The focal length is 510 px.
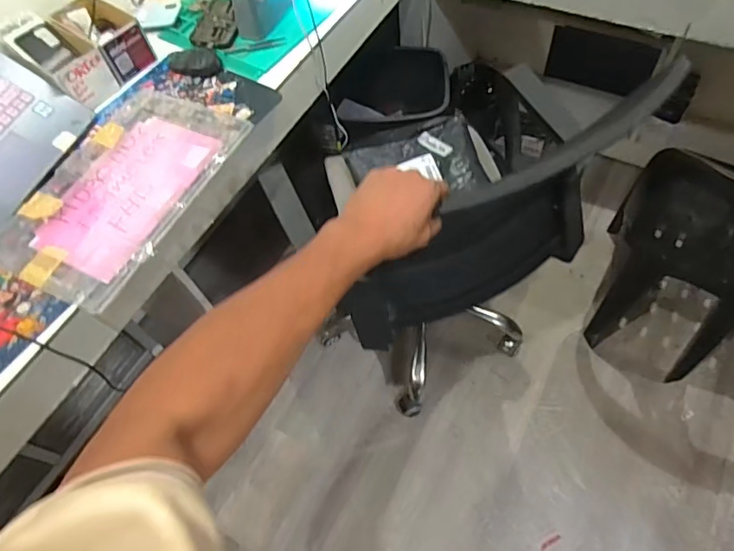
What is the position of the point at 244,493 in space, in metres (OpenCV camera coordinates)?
(-0.303, 0.539, 1.277)

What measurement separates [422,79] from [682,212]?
828mm

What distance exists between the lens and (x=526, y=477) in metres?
1.273

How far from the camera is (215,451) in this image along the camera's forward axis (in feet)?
1.113

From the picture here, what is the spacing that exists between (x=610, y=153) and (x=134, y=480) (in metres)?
1.859

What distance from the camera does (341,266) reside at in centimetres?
43.1

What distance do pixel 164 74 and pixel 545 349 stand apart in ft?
3.848

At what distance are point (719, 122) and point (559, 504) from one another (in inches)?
48.47

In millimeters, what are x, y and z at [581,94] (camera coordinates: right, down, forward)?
(789, -664, 1851)

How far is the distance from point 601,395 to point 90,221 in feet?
4.170

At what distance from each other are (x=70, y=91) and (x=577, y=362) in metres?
1.361

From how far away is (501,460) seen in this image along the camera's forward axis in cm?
130.2

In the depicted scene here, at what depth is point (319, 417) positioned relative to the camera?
1.387 meters

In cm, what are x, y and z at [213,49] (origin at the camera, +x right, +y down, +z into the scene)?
(-31.0, -45.6, 102.6)

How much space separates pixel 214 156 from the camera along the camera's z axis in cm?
84.4

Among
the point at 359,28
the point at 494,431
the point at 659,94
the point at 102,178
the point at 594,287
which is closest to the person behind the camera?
the point at 659,94

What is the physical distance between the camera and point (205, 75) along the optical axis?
39.58 inches

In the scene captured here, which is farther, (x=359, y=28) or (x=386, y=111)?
(x=386, y=111)

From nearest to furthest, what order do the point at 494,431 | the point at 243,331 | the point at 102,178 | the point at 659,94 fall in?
the point at 243,331, the point at 659,94, the point at 102,178, the point at 494,431

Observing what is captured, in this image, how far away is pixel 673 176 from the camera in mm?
1163

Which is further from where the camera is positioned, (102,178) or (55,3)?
(55,3)

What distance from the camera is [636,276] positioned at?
3.964ft

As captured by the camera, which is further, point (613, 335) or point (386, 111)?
point (386, 111)
